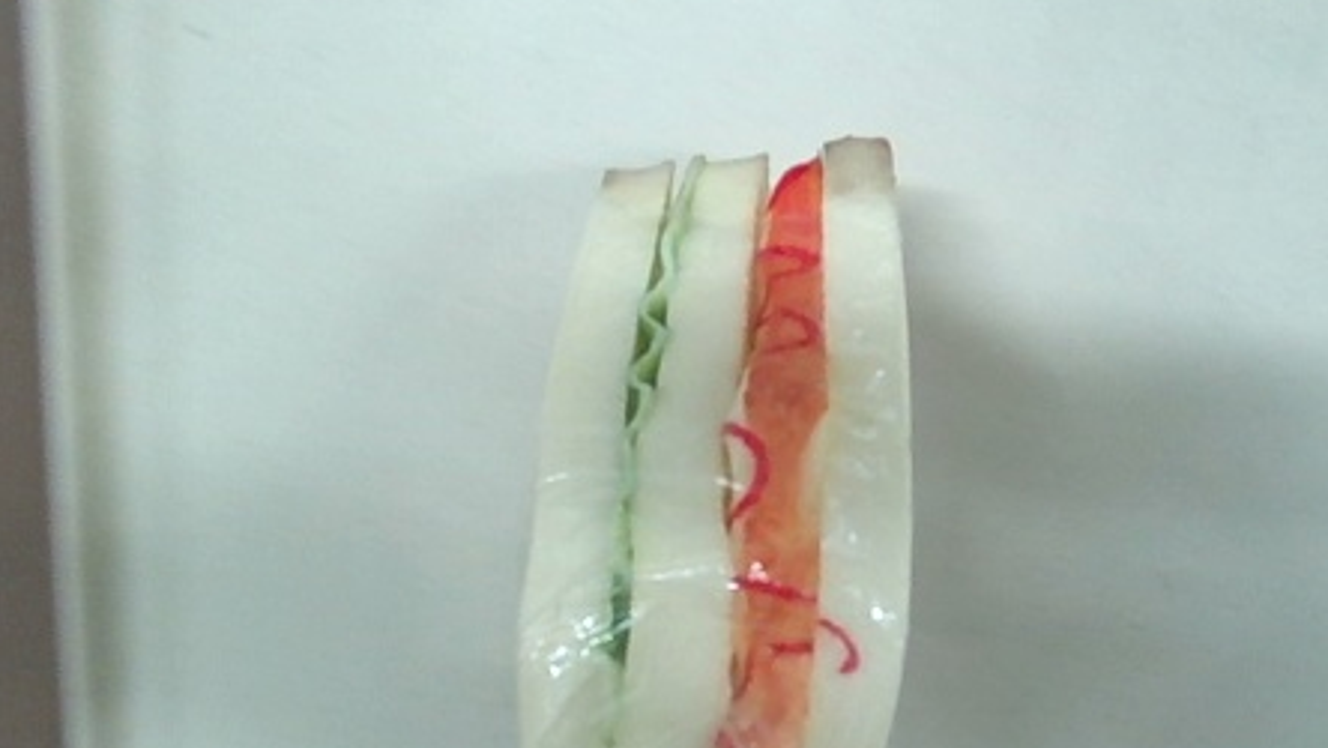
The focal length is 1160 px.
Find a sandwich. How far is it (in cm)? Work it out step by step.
Position in the image: (716, 605)
Edge pixels: (518, 667), (901, 667)
Size in pixels = 901 − 518 = 383 px
Physical size ≈ 4.5 cm
Distance = focal length × physical size / size in pixels = 1160 × 4.5 / 383 = 13.6 cm
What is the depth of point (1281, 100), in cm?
21.3
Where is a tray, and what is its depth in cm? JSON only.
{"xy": [1260, 363], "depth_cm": 22.7}
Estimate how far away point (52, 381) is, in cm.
24.7
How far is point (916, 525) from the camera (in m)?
0.240
